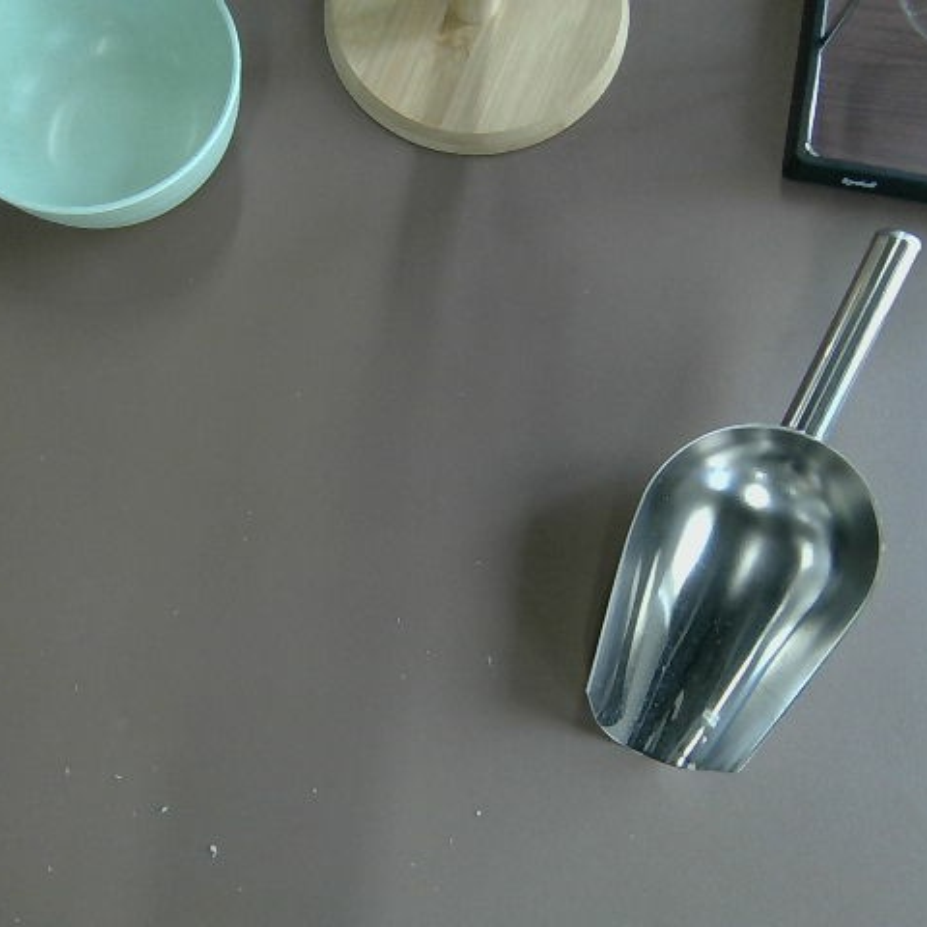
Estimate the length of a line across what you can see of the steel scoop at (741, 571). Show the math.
True size ≈ 23.7 cm
Endpoints: (649, 756), (909, 236)
Size in pixels = √((909 - 649)² + (756 - 236)²) = 581 px
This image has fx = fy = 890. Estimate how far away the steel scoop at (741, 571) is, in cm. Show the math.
Distance = focal length · true size / size in pixels = 890 · 23.7 / 581 = 36.3 cm
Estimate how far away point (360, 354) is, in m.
0.418
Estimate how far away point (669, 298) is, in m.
0.421
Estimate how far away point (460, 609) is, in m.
0.396
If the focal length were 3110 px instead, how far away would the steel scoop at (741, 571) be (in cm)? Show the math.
Distance = focal length · true size / size in pixels = 3110 · 23.7 / 581 = 126.9 cm
